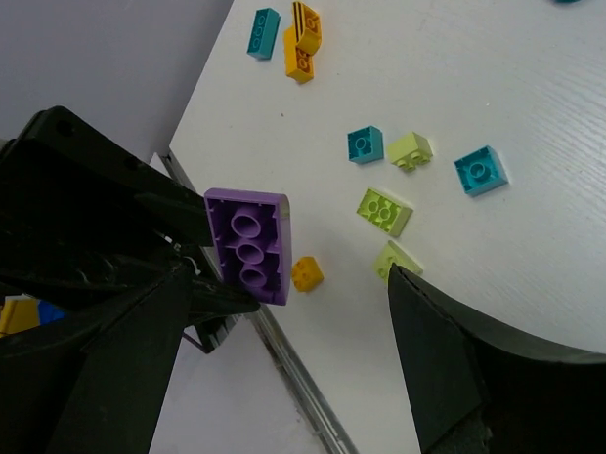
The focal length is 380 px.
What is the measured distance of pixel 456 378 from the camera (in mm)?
84

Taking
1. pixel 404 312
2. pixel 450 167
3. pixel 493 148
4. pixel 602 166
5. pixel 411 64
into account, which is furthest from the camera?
pixel 411 64

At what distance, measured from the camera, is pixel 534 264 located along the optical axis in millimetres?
309

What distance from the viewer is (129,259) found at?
0.574 ft

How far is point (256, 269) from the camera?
178 mm

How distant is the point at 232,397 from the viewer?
1.823 feet

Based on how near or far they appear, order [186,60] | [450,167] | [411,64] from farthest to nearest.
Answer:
[186,60]
[411,64]
[450,167]

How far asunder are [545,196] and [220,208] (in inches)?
10.80

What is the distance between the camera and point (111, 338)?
0.087 meters

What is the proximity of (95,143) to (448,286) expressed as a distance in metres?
0.308

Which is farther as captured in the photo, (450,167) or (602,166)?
(450,167)

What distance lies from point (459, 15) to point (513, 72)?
8.7 cm

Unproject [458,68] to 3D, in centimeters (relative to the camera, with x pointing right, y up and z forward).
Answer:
(15.0, 15.3, 36.6)

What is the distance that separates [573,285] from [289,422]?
1.158 feet

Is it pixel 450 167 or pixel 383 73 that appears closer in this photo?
pixel 450 167

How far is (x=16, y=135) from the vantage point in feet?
2.101

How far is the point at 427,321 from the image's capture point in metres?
0.103

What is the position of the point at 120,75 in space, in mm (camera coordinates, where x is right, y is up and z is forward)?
(-318, 264, 666)

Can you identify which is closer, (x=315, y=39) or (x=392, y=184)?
(x=392, y=184)

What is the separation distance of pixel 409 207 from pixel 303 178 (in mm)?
158

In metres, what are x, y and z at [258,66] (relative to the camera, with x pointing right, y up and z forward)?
(-0.068, 0.244, 0.583)

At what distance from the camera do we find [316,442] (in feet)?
1.454

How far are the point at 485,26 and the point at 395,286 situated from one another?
326mm
